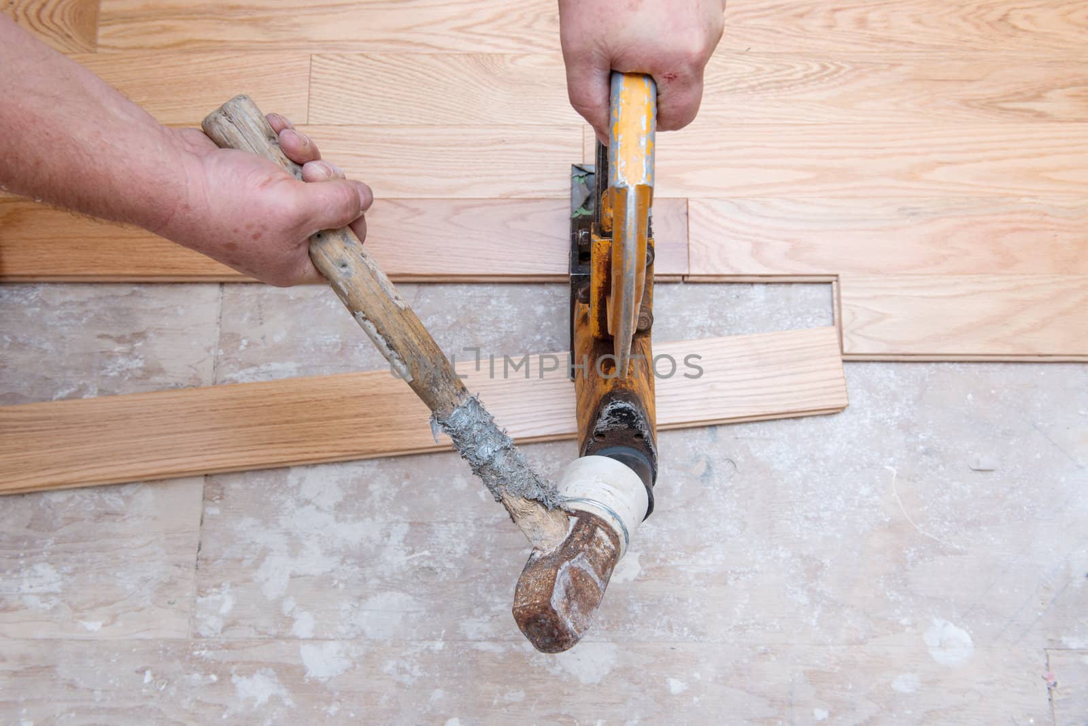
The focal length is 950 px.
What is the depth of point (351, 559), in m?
0.821
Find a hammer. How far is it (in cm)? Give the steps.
Location: (476, 435)
Edge pixels: (223, 105), (602, 595)
Span in the image = sqrt((602 - 223)^2 + (595 - 105)^2) = 619 px
Real span ≈ 40.0 cm
Depth = focal length * real span / span in the image = 950 * 40.0 / 619 = 61.4 cm
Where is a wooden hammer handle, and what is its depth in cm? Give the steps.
Location: (391, 324)
Edge pixels: (224, 105), (557, 542)
Span in the image = sqrt((557 - 224)^2 + (542 - 105)^2) = 549 px
Real span ≈ 35.8 cm
Depth = focal length * real span / span in the image = 950 * 35.8 / 549 = 61.9 cm
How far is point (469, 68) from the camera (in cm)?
90.5
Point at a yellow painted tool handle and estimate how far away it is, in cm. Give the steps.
Location: (629, 201)
Edge pixels: (623, 375), (636, 73)
Span in the image = sqrt((636 - 623)^2 + (375 - 73)^2) = 302 px
Real span ≈ 16.7 cm
Depth = focal length * real span / span in the image = 950 * 16.7 / 302 = 52.5 cm
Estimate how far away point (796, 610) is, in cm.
79.8
